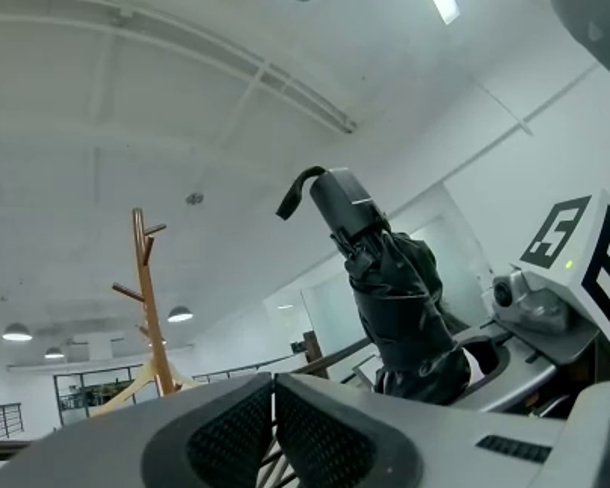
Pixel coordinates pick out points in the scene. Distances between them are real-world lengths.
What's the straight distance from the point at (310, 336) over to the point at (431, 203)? 3.04 m.
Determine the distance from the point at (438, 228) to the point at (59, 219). 6.13 m.
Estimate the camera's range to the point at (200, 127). 2.25 m.
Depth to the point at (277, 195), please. 3.68 m.
